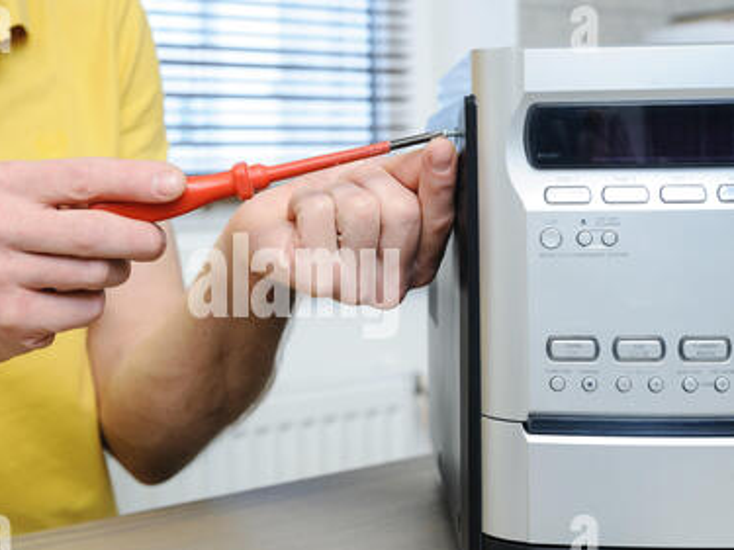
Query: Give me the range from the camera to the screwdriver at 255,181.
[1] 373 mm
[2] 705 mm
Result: 2
